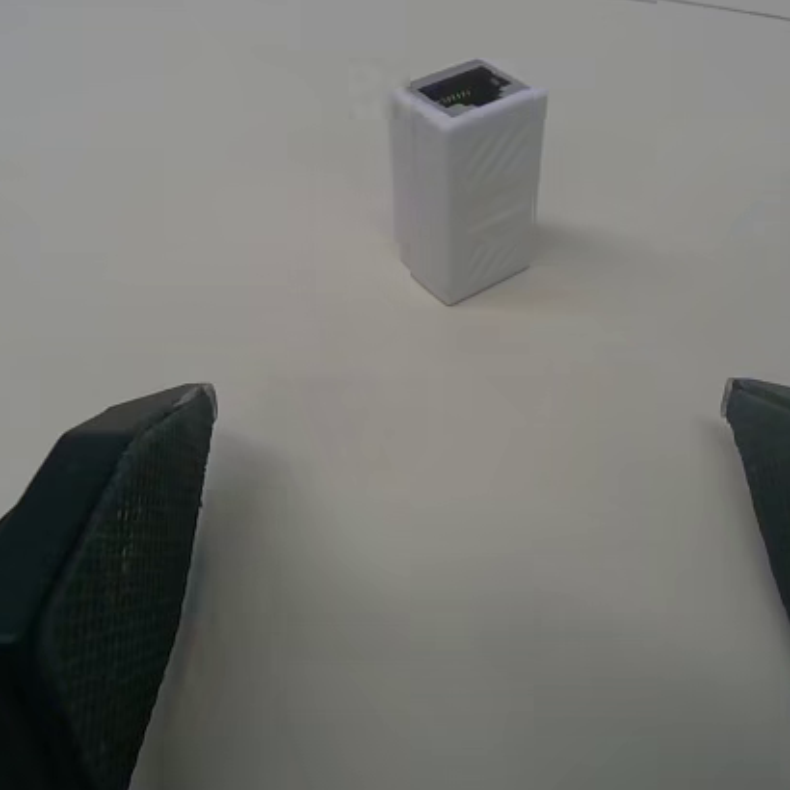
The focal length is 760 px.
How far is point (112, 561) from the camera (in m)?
0.067
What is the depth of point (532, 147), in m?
0.118
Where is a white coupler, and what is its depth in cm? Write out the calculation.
Pixel: (467, 182)
Endpoints: (467, 62), (467, 297)
Span in pixels = 297 - 62 = 235 px
True span: about 3.8 cm
Distance = focal length * true span / span in pixels = 760 * 3.8 / 235 = 12.3 cm
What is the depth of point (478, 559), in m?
0.095
